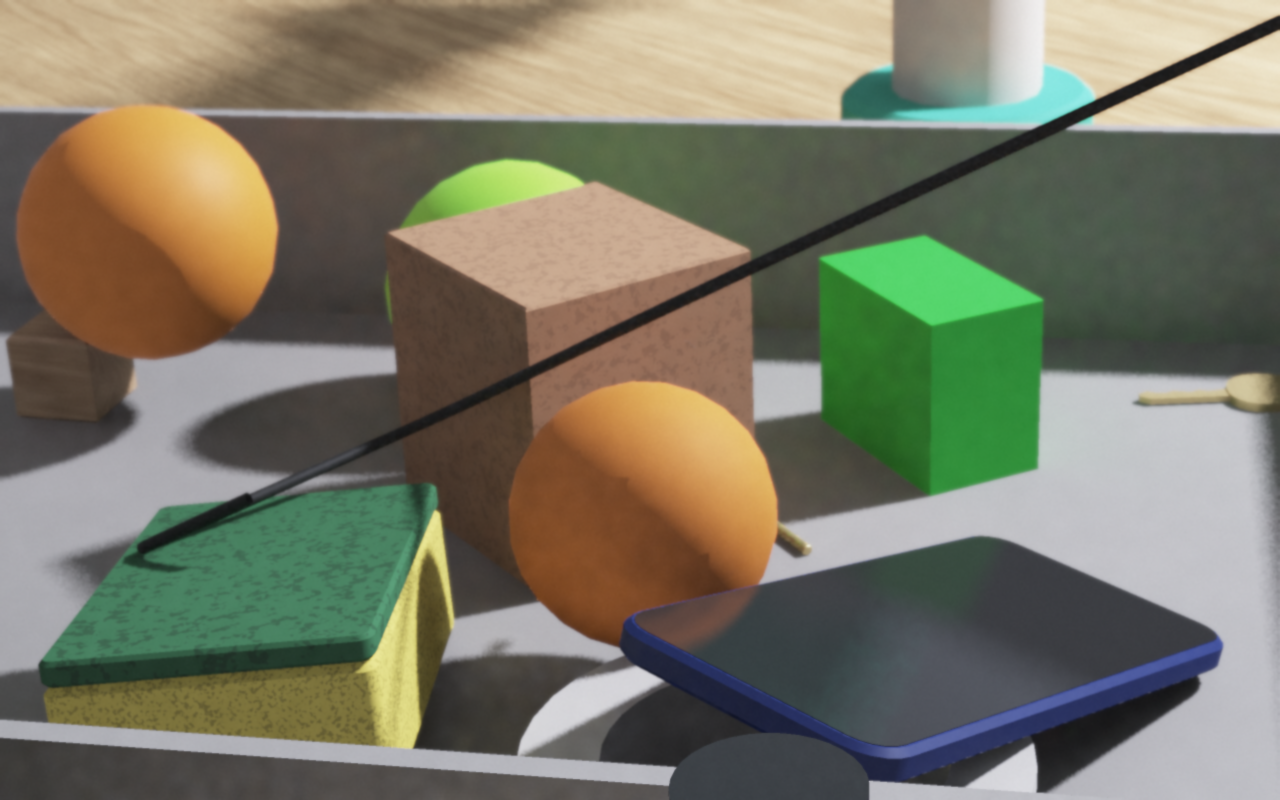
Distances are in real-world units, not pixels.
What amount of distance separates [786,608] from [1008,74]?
44.0cm

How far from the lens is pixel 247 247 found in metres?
0.716

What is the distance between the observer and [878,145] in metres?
0.770

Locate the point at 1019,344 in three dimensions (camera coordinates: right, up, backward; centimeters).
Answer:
(10.8, 1.6, -67.3)

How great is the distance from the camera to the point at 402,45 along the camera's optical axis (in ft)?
3.875

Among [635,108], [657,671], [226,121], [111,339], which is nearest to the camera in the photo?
[657,671]

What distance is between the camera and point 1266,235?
757 millimetres

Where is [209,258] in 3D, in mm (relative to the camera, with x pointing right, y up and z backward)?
(-129, 42, -706)

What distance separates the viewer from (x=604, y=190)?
0.681 meters

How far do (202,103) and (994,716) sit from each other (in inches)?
27.43

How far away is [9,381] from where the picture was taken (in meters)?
0.787

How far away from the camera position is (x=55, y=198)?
27.66 inches

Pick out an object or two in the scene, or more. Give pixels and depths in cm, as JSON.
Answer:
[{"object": "phone", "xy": [921, 652], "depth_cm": 52.1}]

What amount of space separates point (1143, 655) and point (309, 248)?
37.8 centimetres

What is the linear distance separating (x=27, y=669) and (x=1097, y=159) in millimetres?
370

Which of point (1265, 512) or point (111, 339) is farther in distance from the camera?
point (111, 339)

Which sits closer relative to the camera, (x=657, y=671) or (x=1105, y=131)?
(x=657, y=671)

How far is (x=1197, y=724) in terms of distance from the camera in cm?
55.9
